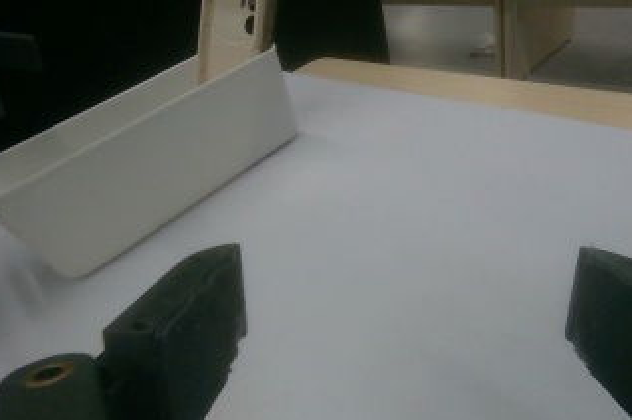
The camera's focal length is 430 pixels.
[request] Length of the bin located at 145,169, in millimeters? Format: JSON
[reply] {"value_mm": 256}
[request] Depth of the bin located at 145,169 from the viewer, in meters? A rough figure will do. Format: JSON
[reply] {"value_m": 0.36}
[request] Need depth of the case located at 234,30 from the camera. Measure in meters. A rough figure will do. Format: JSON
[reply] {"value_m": 0.43}
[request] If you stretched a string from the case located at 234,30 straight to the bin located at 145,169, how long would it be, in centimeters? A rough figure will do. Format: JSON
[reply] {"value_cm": 17}
